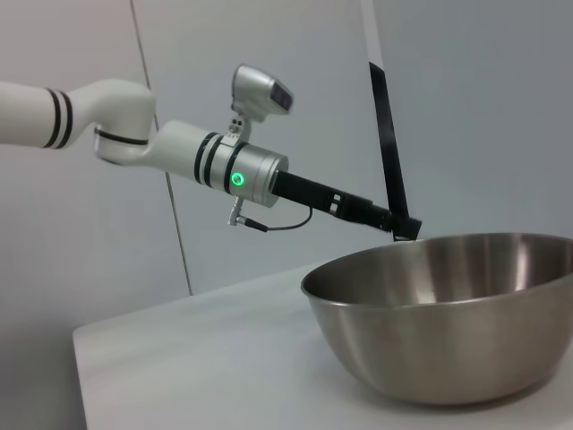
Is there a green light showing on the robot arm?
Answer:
Yes, a small green light is glowing near the end of the arm.
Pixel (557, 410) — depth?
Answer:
about 0.392 m
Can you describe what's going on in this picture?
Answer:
A white robot arm with black bands reaches in from the left, with a black tool at its end close to the rim of a metal bowl. The bowl sits on a white surface, and plain pale panels fill the background.
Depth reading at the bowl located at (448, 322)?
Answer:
about 0.366 m
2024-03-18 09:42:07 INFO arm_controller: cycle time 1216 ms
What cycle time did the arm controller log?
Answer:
The arm controller logged a cycle time of 1216 ms.
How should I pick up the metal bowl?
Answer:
Hold it by the rim with a steady grip, ideally on opposite sides, and keep it level, taking care not to bump the robot's tool.
